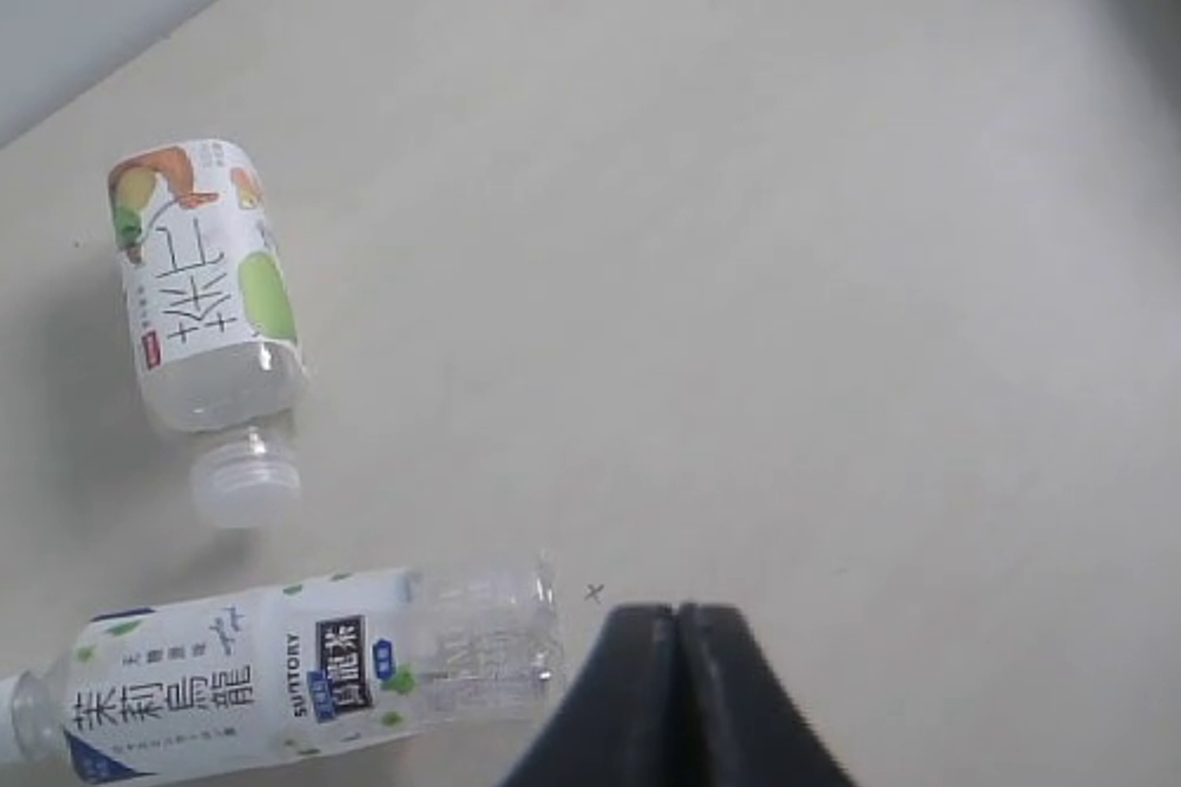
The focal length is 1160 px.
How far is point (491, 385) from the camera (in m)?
0.530
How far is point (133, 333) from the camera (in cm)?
47.6
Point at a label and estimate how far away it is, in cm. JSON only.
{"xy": [203, 286], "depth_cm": 47.8}
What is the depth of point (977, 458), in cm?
51.8
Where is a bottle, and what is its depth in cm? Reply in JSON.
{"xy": [335, 663], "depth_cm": 40.5}
